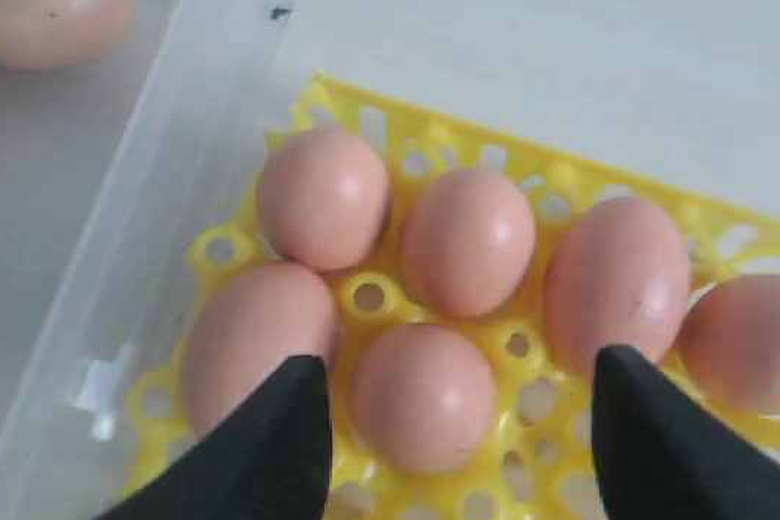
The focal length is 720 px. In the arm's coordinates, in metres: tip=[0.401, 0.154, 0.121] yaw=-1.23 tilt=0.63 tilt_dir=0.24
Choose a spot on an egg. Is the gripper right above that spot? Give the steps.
Egg: pixel (420, 395)
Going straight down, the gripper lands at: (429, 405)
Error right in the image ~ -0.002 m
Error up in the image ~ 0.002 m
Image right, in the arm's axes = (cos(yaw), sin(yaw)) = (cos(-1.23), sin(-1.23)) = (0.334, -0.942)
Image up, in the arm's axes = (-sin(yaw), cos(yaw)) = (0.942, 0.334)
Move = error right * image right + error up * image up = -0.002 * (0.334, -0.942) + 0.002 * (0.942, 0.334) = (0.001, 0.003) m
Target = tip + move = (0.401, 0.154) + (0.001, 0.003) = (0.402, 0.157) m
Length of the move = sqrt(0.001**2 + 0.003**2) = 0.003 m
Lined up (within 0.02 m)? 0.003 < 0.02, so yes
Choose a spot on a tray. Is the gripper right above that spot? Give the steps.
Tray: pixel (329, 102)
Going straight down, the gripper lands at: (429, 405)
Error right in the image ~ -0.036 m
Error up in the image ~ 0.106 m
Image right, in the arm's axes = (cos(yaw), sin(yaw)) = (cos(-1.23), sin(-1.23)) = (0.334, -0.942)
Image up, in the arm's axes = (-sin(yaw), cos(yaw)) = (0.942, 0.334)
Move = error right * image right + error up * image up = -0.036 * (0.334, -0.942) + 0.106 * (0.942, 0.334) = (0.088, 0.069) m
Target = tip + move = (0.401, 0.154) + (0.088, 0.069) = (0.489, 0.223) m
Length of the move = sqrt(0.088**2 + 0.069**2) = 0.112 m
Lined up (within 0.02 m)? 0.112 >= 0.02, so no
